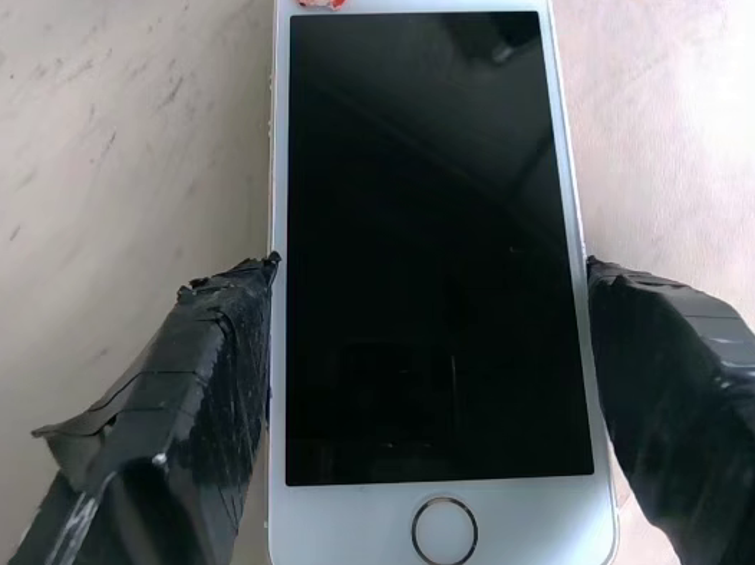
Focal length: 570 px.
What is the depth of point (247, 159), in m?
0.113
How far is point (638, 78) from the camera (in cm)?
11.9
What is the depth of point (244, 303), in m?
0.081
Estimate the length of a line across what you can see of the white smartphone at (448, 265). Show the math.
Actual span ≈ 5.2 cm
Endpoints: (280, 267), (583, 264)
Apparent span = √((583 − 280)² + (267 − 264)²) = 303 px
